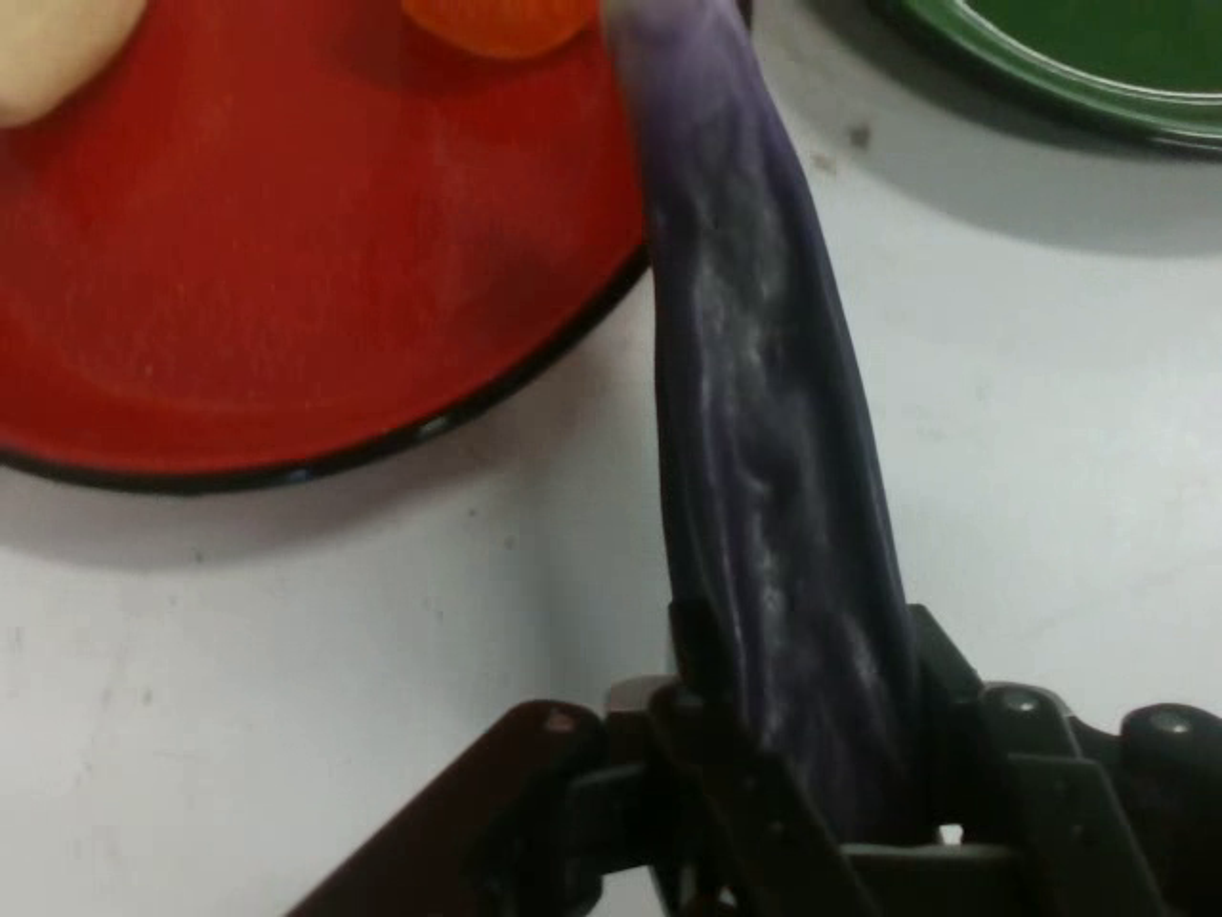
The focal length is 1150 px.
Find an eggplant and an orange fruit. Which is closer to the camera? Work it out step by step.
Eggplant: at (774, 501), depth ≈ 16.3 cm
Orange fruit: at (510, 29), depth ≈ 28.5 cm
Comparison: 16.3 < 28.5
Closer: eggplant
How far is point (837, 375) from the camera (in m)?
0.168
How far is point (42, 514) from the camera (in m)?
0.276
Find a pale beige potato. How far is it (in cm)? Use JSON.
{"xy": [58, 42], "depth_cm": 28.2}
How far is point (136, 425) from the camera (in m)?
0.267
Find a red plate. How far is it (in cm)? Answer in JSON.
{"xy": [308, 230], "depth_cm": 29.1}
